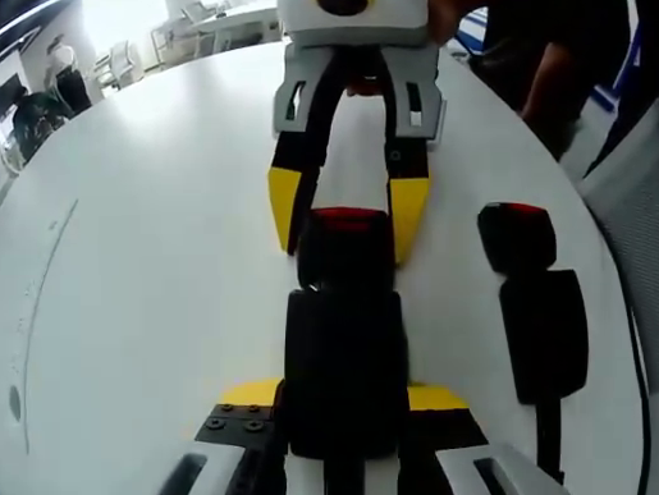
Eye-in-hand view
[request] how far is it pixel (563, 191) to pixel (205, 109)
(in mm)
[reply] 422mm
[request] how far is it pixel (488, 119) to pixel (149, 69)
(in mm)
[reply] 4628mm
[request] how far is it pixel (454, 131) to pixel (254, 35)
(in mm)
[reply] 2392mm
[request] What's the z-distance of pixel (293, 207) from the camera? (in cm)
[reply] 15.1cm
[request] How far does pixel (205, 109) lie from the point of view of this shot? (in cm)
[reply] 28.6cm
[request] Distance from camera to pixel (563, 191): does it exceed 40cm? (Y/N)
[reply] N
